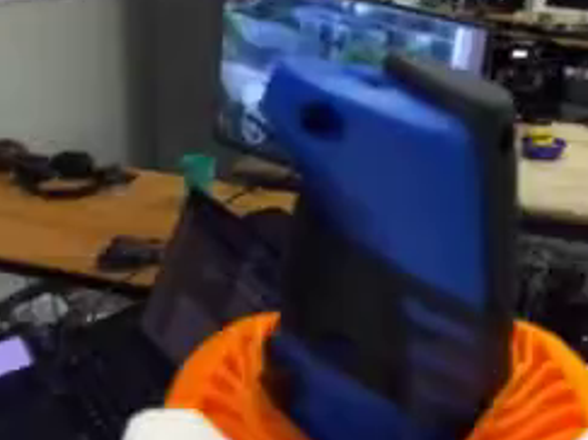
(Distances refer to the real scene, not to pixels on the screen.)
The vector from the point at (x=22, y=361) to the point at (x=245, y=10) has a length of 0.88 m.
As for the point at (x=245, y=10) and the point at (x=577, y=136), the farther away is the point at (x=577, y=136).
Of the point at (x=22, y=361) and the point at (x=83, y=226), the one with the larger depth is the point at (x=83, y=226).
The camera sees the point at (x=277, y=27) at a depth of 1.74 m.
